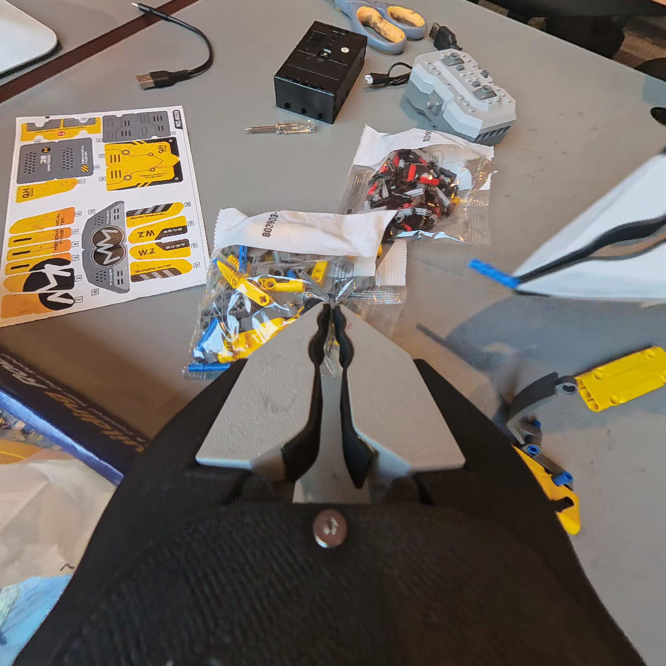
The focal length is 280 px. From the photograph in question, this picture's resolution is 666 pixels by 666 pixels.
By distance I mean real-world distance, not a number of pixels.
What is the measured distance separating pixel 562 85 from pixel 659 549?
0.445m

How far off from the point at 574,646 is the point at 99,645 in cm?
6.5

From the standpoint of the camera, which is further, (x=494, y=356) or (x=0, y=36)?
(x=0, y=36)

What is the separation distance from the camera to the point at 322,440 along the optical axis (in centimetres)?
16.3

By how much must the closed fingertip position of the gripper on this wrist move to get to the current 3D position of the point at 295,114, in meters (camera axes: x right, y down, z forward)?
(-0.035, -0.191, 0.111)

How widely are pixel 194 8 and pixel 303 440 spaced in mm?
481

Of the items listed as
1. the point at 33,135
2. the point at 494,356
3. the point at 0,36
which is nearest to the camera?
the point at 494,356

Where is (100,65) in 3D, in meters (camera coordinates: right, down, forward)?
(-0.219, -0.252, 0.263)

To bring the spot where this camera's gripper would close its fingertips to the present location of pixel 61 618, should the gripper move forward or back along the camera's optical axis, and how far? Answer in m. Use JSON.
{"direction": "back", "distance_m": 0.109}

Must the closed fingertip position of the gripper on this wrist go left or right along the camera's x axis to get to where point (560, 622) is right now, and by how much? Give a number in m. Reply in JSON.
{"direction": "right", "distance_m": 0.033}

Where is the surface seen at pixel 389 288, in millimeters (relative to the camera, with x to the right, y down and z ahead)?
(41, -32, 201)

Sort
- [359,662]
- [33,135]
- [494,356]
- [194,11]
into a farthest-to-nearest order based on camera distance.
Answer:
1. [194,11]
2. [33,135]
3. [494,356]
4. [359,662]

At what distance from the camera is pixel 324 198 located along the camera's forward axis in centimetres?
23.0

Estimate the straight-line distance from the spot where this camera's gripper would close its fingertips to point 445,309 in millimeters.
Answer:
96

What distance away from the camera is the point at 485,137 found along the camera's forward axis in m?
0.245

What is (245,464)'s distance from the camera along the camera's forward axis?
2.51 inches

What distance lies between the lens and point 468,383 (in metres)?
0.184

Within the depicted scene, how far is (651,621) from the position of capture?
14.4 cm

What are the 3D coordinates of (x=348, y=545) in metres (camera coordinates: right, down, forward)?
(0.003, 0.036, 0.048)

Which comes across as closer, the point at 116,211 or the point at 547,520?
the point at 547,520

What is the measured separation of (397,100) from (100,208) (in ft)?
0.946

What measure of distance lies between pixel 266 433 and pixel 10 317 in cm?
21.1

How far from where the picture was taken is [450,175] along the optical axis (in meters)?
0.238

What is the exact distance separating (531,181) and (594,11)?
306 millimetres

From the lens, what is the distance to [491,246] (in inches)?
8.94

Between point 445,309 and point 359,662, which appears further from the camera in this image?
point 445,309

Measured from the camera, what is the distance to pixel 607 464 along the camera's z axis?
172mm
